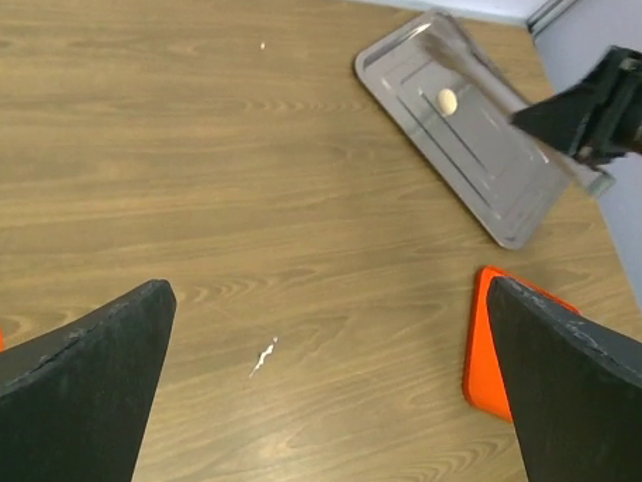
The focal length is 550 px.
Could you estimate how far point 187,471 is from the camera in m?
0.484

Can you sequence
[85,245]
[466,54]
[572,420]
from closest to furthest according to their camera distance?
[572,420] < [85,245] < [466,54]

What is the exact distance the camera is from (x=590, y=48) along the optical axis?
92.5cm

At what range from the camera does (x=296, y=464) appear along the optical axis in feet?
1.729

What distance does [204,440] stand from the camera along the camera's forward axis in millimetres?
498

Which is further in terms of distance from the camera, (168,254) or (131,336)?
(168,254)

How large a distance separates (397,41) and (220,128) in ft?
1.079

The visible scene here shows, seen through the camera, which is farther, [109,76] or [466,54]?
[466,54]

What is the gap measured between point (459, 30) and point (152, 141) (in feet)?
1.769

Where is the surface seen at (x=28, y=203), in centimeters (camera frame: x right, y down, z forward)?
(-26.4, -3.4, 49.9)

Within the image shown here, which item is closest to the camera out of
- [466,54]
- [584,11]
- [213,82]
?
[213,82]

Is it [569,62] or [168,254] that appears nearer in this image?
[168,254]

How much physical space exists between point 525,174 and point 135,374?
2.578 ft

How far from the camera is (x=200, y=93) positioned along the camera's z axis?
617 mm

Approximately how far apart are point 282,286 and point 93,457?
1.565 feet

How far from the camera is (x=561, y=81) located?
98.2 cm

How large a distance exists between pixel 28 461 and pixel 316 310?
0.510 meters

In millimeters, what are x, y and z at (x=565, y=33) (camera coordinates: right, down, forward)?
(441, -374, 964)

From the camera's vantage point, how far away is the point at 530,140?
0.849 meters

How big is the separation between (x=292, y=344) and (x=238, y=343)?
5.7 centimetres

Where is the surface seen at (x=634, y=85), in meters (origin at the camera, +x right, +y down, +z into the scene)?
(0.258, -0.128, 0.439)

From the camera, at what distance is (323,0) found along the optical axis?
757 mm

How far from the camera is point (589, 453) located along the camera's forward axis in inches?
3.57
